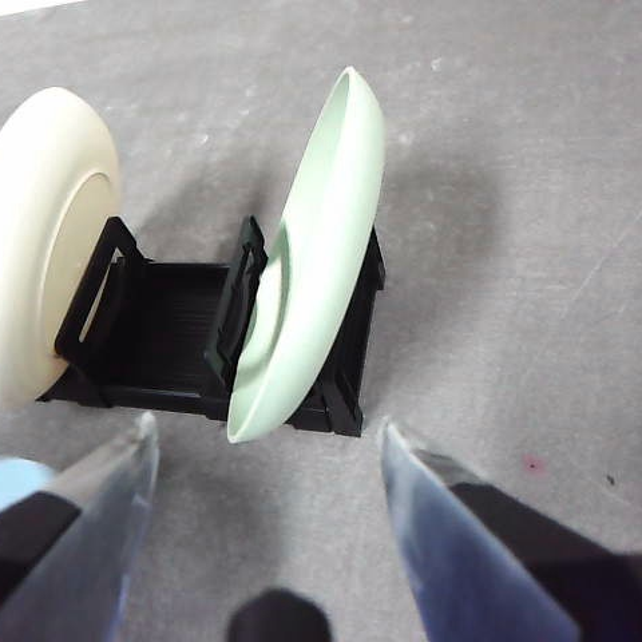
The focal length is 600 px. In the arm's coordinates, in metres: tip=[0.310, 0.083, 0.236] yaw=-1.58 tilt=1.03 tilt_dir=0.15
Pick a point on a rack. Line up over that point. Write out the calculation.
Rack: pixel (154, 336)
Where the gripper would land: (377, 622)
Offset right in the image: about -0.140 m
Offset up in the image: about 0.189 m
Image right, in the arm's axes = (cos(yaw), sin(yaw)) = (cos(-1.58), sin(-1.58)) = (-0.009, -1.000)
Image up, in the arm's axes = (-sin(yaw), cos(yaw)) = (1.000, -0.009)
Move = offset right * image right + offset up * image up = -0.140 * (-0.009, -1.000) + 0.189 * (1.000, -0.009) = (0.190, 0.138) m
Goal = tip + move = (0.310, 0.083) + (0.190, 0.138) = (0.500, 0.221) m
Length of the move = sqrt(0.190^2 + 0.138^2) = 0.235 m
Lined up to begin with (within 0.02 m)? 0.235 >= 0.02, so no
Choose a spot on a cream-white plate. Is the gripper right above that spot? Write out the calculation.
Cream-white plate: pixel (34, 256)
Where the gripper would land: (377, 622)
Offset right in the image: about -0.137 m
Offset up in the image: about 0.142 m
Image right, in the arm's axes = (cos(yaw), sin(yaw)) = (cos(-1.58), sin(-1.58)) = (-0.009, -1.000)
Image up, in the arm's axes = (-sin(yaw), cos(yaw)) = (1.000, -0.009)
Move = offset right * image right + offset up * image up = -0.137 * (-0.009, -1.000) + 0.142 * (1.000, -0.009) = (0.143, 0.136) m
Goal = tip + move = (0.310, 0.083) + (0.143, 0.136) = (0.453, 0.219) m
Length of the move = sqrt(0.143^2 + 0.136^2) = 0.197 m
Lined up (within 0.02 m)? 0.197 >= 0.02, so no
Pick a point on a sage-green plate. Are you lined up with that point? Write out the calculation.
Sage-green plate: pixel (320, 256)
Where the gripper would land: (377, 622)
Offset right in the image: about 0.007 m (measured parallel to the ground, though from here the point appears left of the landing spot)
Offset up in the image: about 0.094 m
Image right, in the arm's axes = (cos(yaw), sin(yaw)) = (cos(-1.58), sin(-1.58)) = (-0.009, -1.000)
Image up, in the arm's axes = (-sin(yaw), cos(yaw)) = (1.000, -0.009)
Move = offset right * image right + offset up * image up = 0.007 * (-0.009, -1.000) + 0.094 * (1.000, -0.009) = (0.094, -0.008) m
Goal = tip + move = (0.310, 0.083) + (0.094, -0.008) = (0.404, 0.075) m
Length of the move = sqrt(0.094^2 + (-0.008)^2) = 0.094 m
Lined up (within 0.02 m)? 0.094 >= 0.02, so no
